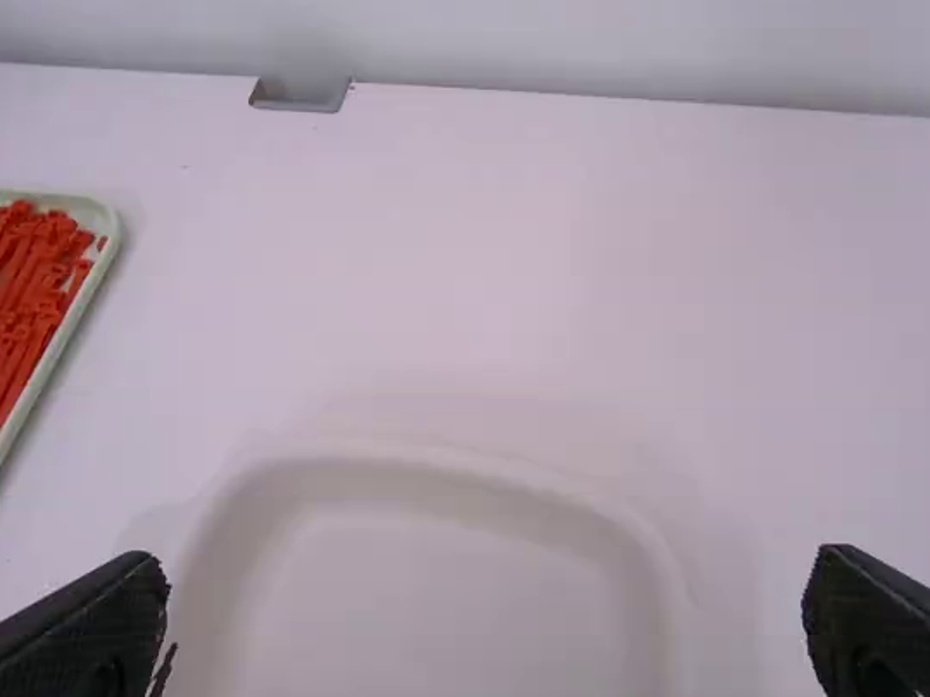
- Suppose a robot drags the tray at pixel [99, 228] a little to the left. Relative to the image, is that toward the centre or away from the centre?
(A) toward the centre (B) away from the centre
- (B) away from the centre
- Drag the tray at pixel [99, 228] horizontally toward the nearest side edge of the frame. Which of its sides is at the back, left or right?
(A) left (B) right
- (B) right
